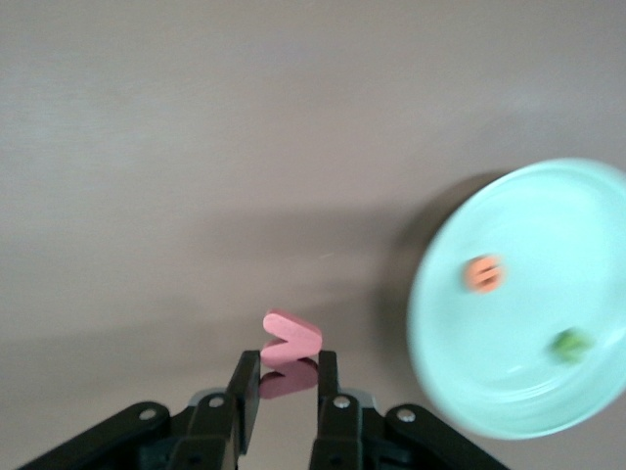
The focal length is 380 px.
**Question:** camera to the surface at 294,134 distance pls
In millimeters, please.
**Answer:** 240 millimeters.

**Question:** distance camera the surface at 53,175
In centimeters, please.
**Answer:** 22.0 centimeters.

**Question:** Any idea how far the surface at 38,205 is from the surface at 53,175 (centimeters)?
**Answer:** 2.0 centimeters.

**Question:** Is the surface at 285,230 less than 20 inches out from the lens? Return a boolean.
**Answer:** True

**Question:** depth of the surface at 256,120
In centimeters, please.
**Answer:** 23.5 centimeters.

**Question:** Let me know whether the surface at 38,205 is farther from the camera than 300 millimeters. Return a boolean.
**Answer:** False

